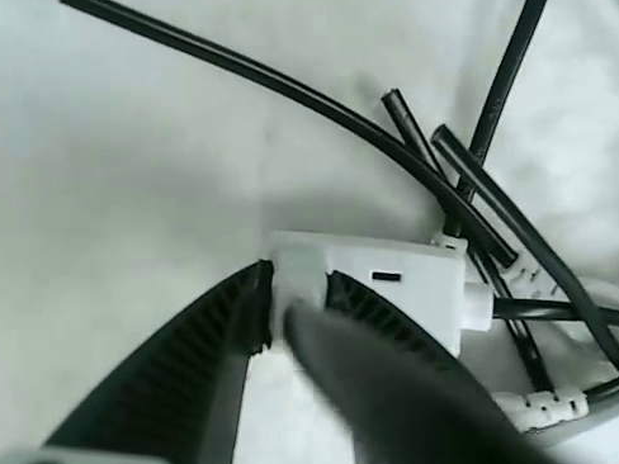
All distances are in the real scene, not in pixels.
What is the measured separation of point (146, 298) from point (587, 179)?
0.14m

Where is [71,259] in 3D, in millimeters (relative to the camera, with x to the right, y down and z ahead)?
(-66, 8, 163)

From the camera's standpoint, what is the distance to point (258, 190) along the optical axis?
0.532 feet

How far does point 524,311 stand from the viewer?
161 millimetres

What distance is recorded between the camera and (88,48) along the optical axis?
15.2 cm

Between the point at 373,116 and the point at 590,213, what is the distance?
73 mm

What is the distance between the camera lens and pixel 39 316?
0.17 meters

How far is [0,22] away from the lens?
5.89 inches

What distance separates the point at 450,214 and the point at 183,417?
10.0 centimetres

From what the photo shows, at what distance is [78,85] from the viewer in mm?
154

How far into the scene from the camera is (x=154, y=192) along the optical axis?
160mm

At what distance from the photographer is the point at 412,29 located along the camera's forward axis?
0.513 ft

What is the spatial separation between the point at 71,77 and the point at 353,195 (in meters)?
0.08

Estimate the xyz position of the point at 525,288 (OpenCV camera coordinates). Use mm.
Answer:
(62, 16, 164)

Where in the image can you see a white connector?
(377, 284)
